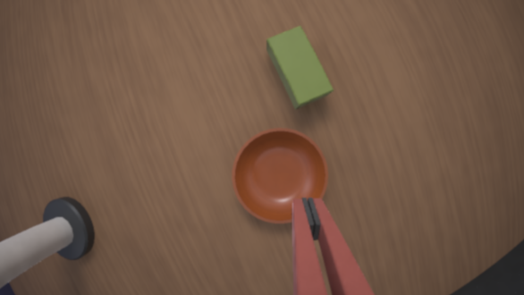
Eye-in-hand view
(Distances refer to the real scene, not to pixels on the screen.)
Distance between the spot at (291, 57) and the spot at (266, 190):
144 millimeters
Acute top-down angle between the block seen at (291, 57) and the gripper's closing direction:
66 deg
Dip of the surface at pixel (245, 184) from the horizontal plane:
49 deg
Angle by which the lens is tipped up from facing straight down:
2 deg
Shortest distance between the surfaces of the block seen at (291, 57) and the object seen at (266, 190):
23 millimeters
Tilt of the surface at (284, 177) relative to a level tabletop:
0 deg
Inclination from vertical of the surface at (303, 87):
90 deg
